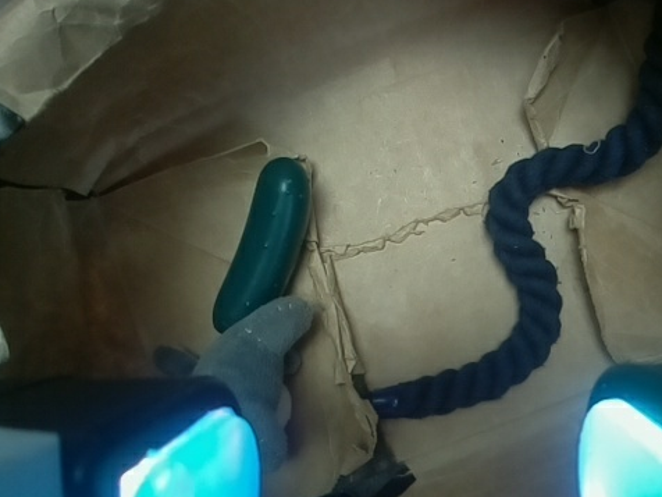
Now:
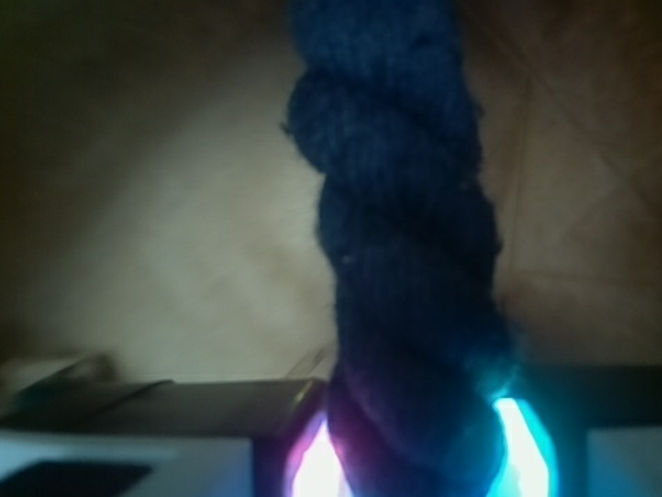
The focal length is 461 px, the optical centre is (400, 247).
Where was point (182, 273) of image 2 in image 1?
[378, 123]
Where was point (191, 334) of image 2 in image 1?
[368, 165]
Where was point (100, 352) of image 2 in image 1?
[296, 157]
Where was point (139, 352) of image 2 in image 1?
[326, 166]
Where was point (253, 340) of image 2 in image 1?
[411, 182]
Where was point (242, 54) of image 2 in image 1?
[470, 0]
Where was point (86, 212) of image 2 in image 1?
[325, 59]
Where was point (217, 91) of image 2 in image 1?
[446, 16]
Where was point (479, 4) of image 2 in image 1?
[624, 29]
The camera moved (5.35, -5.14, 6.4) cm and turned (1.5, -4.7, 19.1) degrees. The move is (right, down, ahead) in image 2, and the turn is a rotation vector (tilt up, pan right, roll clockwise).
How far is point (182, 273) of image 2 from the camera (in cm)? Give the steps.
Same point in image 1: (378, 123)
Lens distortion: small
Without the rotation = (378, 123) rotated by (-1.5, 4.7, -19.1) degrees = (378, 144)
Disparity in x = 378 - 182 = 196 px
Pixels from centre = 378 - 400 = -22 px
Depth = (focal length · move right - pixels from centre · move ahead) / disparity = (461 · 5.35 - (-22) · 6.4) / 196 = (2466.35 - (-140.8)) / 196 = 2607.15 / 196 = 13.3 cm
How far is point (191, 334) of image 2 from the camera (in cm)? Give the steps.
Same point in image 1: (368, 165)
Lens distortion: small
Without the rotation = (368, 165) rotated by (-1.5, 4.7, -19.1) degrees = (382, 186)
Disparity in x = 382 - 191 = 191 px
Pixels from centre = 382 - 400 = -18 px
Depth = (focal length · move right - pixels from centre · move ahead) / disparity = (461 · 5.35 - (-18) · 6.4) / 191 = (2466.35 - (-115.2)) / 191 = 2581.55 / 191 = 13.5 cm
